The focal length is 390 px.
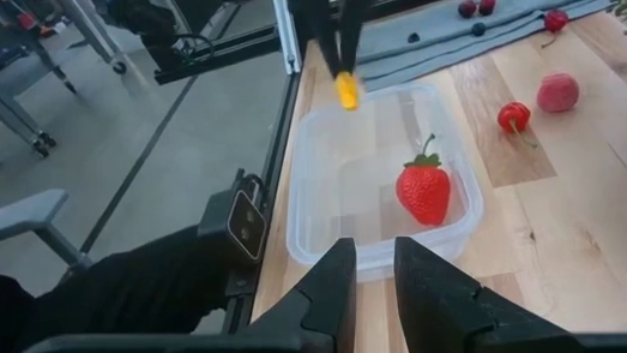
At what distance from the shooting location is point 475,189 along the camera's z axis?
224 millimetres

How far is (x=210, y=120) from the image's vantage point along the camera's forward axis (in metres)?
2.595

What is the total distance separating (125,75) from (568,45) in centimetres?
424.3

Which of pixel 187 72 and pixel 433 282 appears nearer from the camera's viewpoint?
pixel 433 282

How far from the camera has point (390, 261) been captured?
0.226m

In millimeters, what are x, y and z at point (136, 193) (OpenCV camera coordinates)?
(-980, 98, 2220)

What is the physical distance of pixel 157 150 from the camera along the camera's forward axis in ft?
8.337

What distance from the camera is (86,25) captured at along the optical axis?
372.8 cm

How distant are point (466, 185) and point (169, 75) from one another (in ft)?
2.037

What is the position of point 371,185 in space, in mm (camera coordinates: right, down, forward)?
(50, 8, 334)

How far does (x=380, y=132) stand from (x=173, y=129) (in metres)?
2.555

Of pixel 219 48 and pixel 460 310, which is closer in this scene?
pixel 460 310

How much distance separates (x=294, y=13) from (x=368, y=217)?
412 mm

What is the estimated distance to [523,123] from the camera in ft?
1.026

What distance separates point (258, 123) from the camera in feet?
7.694

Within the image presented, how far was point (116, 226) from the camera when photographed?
2045mm
